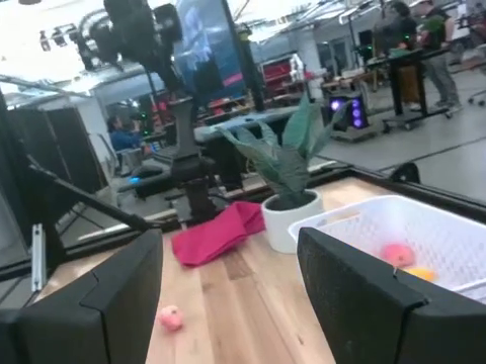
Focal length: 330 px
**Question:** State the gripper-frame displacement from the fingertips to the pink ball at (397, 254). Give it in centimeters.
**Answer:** right 23.8 centimetres, down 17.2 centimetres and forward 25.8 centimetres

